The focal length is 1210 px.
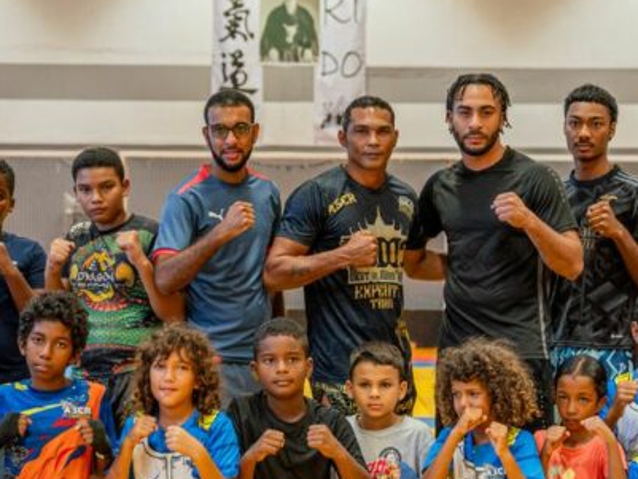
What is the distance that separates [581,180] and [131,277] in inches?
83.9

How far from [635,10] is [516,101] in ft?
7.16

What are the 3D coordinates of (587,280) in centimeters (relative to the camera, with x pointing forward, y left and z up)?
(541, -121, -19)

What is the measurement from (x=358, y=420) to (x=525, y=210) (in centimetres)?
110

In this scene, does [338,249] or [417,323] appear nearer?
[338,249]

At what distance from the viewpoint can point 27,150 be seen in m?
17.6

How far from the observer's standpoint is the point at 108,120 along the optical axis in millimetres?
17624

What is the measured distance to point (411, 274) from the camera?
5749 mm

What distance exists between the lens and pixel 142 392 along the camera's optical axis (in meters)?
4.90

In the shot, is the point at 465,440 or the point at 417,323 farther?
the point at 417,323

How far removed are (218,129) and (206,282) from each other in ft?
2.25

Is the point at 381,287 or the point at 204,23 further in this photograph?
the point at 204,23

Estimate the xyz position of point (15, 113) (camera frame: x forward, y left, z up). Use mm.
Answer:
(17577, 4358, 1792)

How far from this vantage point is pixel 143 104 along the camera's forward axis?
57.8ft

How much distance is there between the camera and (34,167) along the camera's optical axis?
17.2 metres

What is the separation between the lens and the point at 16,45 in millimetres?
17625

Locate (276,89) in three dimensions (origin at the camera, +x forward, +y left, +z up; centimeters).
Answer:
(1763, 62, 215)

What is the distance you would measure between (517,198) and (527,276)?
41cm

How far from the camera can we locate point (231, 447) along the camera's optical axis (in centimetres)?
465

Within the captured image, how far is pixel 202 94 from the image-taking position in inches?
697

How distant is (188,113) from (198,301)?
40.8ft
